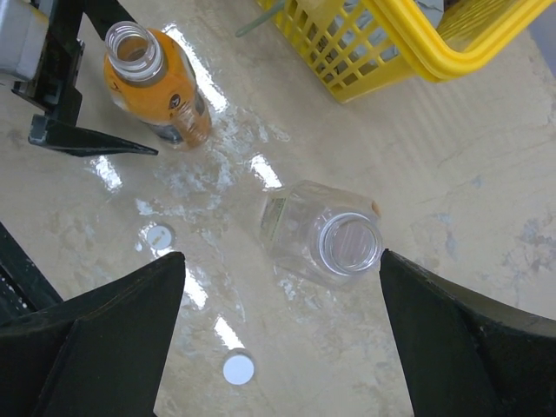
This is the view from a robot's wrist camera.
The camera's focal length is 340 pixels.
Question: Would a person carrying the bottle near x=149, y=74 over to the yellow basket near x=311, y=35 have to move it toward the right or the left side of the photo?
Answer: right

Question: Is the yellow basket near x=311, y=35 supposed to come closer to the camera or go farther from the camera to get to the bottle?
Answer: closer

